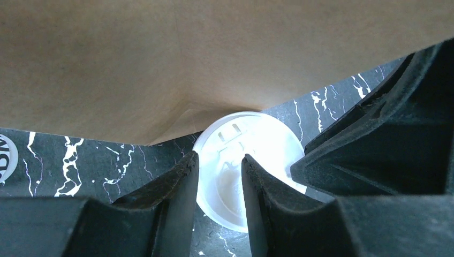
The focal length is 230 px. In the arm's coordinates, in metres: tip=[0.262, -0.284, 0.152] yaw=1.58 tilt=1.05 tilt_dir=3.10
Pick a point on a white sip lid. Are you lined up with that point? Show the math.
White sip lid: pixel (246, 132)
Spot straight below the gripper: (217, 159)
Gap right in the image ≈ 0.021 m
Gap up in the image ≈ 0.020 m
Image right, in the arm's axes = (cos(yaw), sin(yaw)) = (cos(1.58), sin(1.58)) = (-0.009, 1.000)
Image up, in the arm's axes = (-sin(yaw), cos(yaw)) = (-1.000, -0.009)
Move = gap right * image right + gap up * image up = 0.021 * (-0.009, 1.000) + 0.020 * (-1.000, -0.009) = (-0.020, 0.021) m
Goal = tip + move = (0.262, -0.284) + (-0.020, 0.021) = (0.242, -0.263) m
Length of the move = sqrt((-0.020)^2 + 0.021^2) = 0.029 m
Lined up (within 0.02 m)? 0.029 >= 0.02, so no
